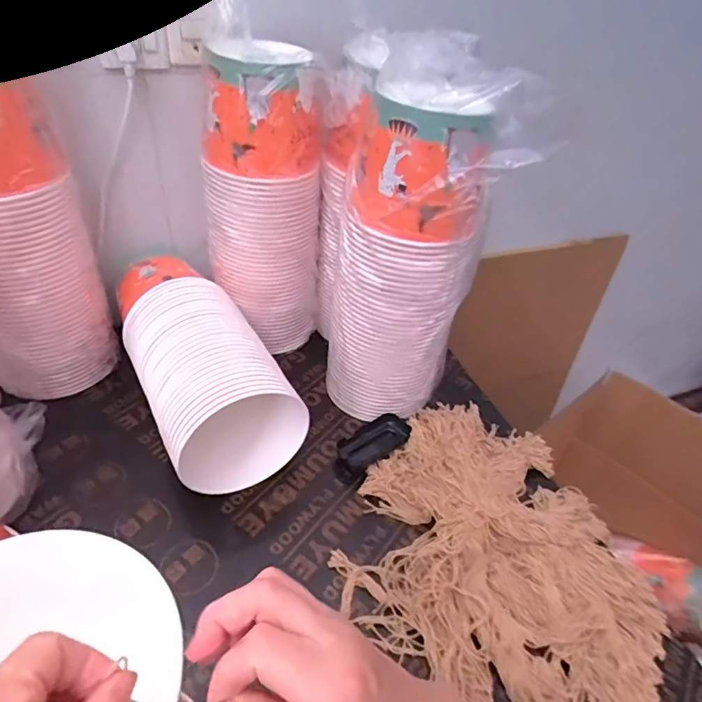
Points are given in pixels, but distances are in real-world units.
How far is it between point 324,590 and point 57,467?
14.65 inches

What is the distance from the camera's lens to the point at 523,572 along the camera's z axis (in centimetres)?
55.8

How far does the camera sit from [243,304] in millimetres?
771

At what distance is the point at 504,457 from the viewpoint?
0.67 metres

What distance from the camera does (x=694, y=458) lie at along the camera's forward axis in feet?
3.40

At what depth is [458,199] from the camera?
0.53m

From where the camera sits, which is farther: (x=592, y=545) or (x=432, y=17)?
(x=432, y=17)

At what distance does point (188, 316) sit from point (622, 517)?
114.1cm

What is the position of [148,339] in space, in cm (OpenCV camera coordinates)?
(-26.0, -1.5, 64.5)

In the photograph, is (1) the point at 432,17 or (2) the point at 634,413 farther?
(2) the point at 634,413

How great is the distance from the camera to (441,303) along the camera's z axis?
614 millimetres

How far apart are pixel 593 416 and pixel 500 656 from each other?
776mm

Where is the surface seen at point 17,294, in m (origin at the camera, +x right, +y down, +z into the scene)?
(-0.408, -0.070, 0.614)

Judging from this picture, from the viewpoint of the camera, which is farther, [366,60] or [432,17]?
[432,17]

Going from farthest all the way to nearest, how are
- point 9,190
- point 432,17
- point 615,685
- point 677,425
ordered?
point 677,425 → point 432,17 → point 9,190 → point 615,685

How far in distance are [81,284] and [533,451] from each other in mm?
661

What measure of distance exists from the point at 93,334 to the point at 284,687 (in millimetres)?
622

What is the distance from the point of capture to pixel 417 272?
1.884ft

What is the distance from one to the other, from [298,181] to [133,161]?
0.818ft

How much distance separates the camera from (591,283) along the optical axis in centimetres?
130.0

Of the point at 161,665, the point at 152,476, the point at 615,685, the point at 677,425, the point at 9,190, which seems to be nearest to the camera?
the point at 161,665

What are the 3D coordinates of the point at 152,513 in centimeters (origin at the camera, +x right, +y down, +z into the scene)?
(-23.8, 19.5, 60.2)

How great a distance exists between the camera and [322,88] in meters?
0.63
